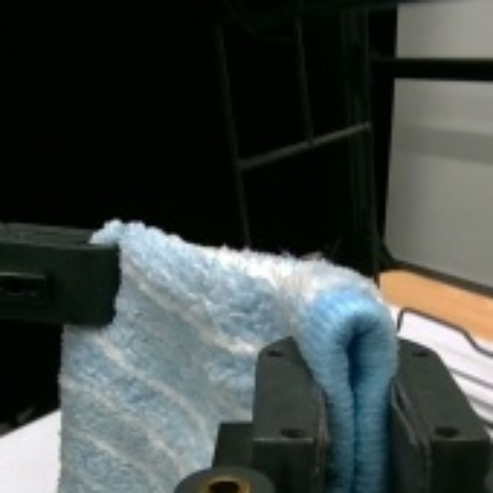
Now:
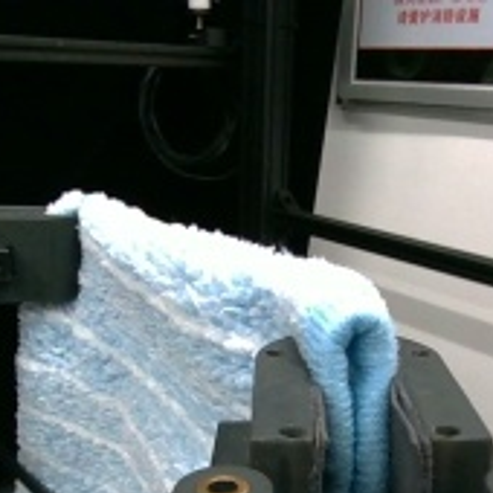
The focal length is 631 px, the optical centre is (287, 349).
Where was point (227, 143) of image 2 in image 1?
[302, 2]
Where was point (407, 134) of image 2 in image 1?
out of view
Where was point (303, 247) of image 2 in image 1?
[386, 99]
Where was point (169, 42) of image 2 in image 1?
out of view
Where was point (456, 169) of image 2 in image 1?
out of view
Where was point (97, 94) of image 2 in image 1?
out of view
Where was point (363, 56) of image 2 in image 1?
out of view
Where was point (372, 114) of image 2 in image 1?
out of view
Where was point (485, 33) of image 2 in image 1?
out of view
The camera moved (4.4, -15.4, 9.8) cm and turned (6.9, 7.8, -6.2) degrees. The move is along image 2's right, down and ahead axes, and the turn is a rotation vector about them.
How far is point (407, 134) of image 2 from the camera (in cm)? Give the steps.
Same point in image 1: out of view, so can't triangulate
Depth by eye ≈ 140.2 cm
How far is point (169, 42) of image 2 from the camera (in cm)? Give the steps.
Same point in image 1: out of view, so can't triangulate
Depth by eye ≈ 124.0 cm
